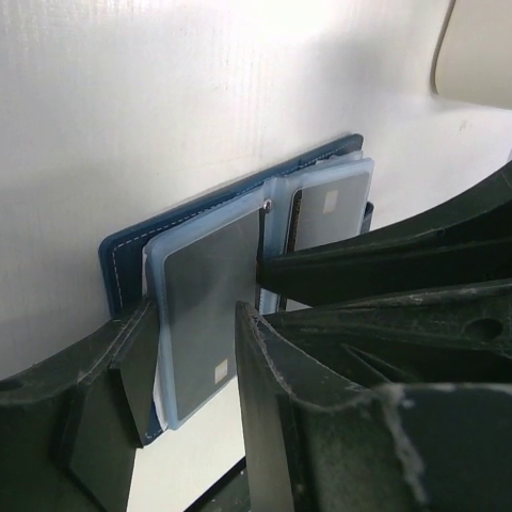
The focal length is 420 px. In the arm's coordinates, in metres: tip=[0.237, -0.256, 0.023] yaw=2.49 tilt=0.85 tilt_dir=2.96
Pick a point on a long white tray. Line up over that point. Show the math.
Long white tray: at (491, 53)
Spot straight below the gripper: (183, 298)
Offset right in the picture ≈ 0.214 m
Offset up in the picture ≈ 0.070 m
Picture right, in the arm's axes = (cos(yaw), sin(yaw)) = (cos(2.49), sin(2.49)) = (-0.795, 0.606)
Picture up, in the arm's axes = (-sin(yaw), cos(yaw)) = (-0.606, -0.795)
Move = offset right * picture right + offset up * picture up = 0.214 * (-0.795, 0.606) + 0.070 * (-0.606, -0.795) = (-0.213, 0.074) m
Target = tip + move = (0.237, -0.256) + (-0.213, 0.074) = (0.024, -0.182) m
Length of the move = sqrt((-0.213)^2 + 0.074^2) = 0.225 m
Lined up to begin with (within 0.02 m)? 0.225 >= 0.02, so no
